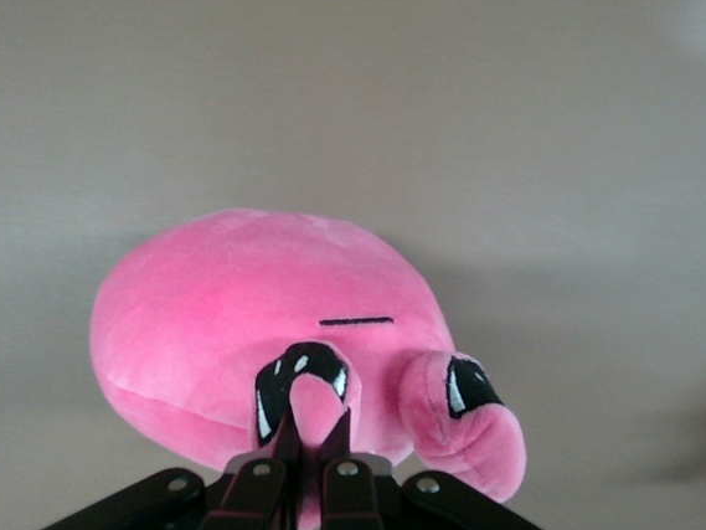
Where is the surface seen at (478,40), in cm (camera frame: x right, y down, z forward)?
(10.3, -18.5, 39.7)

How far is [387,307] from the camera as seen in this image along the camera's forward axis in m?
0.22

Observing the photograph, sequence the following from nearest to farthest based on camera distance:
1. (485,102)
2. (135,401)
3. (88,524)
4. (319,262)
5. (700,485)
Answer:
(88,524), (135,401), (319,262), (485,102), (700,485)

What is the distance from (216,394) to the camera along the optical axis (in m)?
0.19

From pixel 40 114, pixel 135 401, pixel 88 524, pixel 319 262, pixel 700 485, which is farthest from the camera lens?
pixel 700 485

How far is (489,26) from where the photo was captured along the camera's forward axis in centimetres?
39.9

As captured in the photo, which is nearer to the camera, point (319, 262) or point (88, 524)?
point (88, 524)

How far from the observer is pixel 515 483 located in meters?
0.18

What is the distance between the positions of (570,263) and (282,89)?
28.0 cm

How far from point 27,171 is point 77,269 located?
0.262 feet

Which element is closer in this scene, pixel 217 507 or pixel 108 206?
pixel 217 507

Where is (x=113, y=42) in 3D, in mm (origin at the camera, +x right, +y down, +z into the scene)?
(-179, -166, 356)

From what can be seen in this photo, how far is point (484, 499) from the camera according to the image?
10.5cm

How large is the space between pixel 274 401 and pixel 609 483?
39.9 centimetres

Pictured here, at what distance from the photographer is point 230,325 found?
205 millimetres

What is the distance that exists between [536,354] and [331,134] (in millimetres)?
251

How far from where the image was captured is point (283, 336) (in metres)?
0.20

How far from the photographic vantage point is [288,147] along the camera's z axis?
37.6cm

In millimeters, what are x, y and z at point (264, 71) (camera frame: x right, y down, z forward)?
(-68, -150, 372)

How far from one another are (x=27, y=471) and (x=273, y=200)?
0.28 meters

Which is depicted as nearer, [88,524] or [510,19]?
[88,524]

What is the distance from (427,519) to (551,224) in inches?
13.97

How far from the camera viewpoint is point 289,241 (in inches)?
9.95
